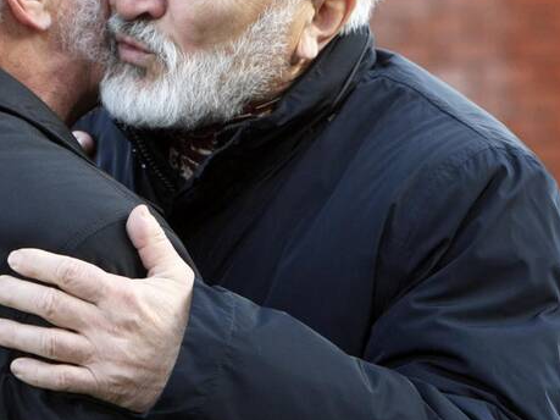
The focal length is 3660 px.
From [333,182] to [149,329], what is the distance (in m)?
1.02

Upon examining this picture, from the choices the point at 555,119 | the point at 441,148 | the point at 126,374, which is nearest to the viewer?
the point at 126,374

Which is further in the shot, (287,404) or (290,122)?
(290,122)

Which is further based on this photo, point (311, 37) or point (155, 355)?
point (311, 37)

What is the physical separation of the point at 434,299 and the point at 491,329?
0.10m

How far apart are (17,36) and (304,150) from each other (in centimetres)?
59

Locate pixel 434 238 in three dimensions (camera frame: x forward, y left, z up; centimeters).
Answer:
(473, -20, -4)

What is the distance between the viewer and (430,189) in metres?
4.81

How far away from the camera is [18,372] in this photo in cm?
403

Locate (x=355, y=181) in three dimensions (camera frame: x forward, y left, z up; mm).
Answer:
(4992, -103, 39)

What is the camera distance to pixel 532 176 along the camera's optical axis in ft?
16.1

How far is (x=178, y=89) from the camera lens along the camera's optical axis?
5.20 meters

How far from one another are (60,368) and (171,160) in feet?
4.99

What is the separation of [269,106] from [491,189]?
703mm

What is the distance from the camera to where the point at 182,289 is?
13.7 feet

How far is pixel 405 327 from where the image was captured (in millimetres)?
4625

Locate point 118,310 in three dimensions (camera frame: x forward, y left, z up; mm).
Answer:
(4080, 179, -112)

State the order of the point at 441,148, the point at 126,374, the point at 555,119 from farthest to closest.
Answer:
the point at 555,119
the point at 441,148
the point at 126,374

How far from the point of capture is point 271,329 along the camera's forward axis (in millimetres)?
4233

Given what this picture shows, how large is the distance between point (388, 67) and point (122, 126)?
0.40m

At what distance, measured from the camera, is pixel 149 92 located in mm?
5173

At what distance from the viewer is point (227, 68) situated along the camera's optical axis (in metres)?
5.26

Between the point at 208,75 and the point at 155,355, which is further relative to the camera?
the point at 208,75
